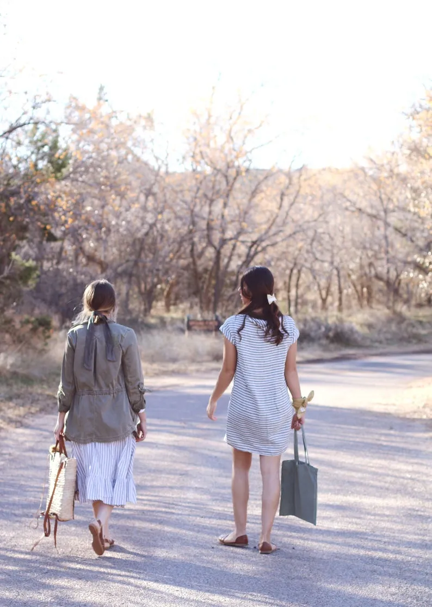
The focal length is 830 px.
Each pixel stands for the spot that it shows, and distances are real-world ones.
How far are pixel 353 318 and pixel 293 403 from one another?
33.8m

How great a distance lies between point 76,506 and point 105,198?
60.5ft

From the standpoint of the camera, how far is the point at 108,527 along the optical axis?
5574mm

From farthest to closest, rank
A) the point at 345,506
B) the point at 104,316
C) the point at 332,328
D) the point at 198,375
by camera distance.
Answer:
the point at 332,328 → the point at 198,375 → the point at 345,506 → the point at 104,316

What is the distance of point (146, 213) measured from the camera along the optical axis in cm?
3300

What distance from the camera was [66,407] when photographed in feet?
17.8

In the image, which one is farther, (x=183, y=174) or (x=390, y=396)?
(x=183, y=174)

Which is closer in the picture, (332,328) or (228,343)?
(228,343)

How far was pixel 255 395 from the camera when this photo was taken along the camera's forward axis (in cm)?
545

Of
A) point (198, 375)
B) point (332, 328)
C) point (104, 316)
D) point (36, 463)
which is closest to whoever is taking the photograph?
point (104, 316)

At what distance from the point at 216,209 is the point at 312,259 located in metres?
15.5

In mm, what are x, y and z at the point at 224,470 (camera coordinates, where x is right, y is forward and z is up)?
(85, 8359, -1675)

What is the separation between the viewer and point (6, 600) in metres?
4.38

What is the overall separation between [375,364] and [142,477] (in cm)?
1879

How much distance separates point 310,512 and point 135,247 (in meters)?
30.6

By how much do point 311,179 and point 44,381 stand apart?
2389 cm

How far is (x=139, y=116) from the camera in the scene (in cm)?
2997

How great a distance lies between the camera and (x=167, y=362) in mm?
22703

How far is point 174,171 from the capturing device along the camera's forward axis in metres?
32.8

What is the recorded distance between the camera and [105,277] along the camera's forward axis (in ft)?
96.9

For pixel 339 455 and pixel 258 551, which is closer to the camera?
pixel 258 551

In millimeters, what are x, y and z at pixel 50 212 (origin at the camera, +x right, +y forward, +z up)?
(-3925, 19719, 2146)

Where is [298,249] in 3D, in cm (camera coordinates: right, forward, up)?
(443, 4447, 286)
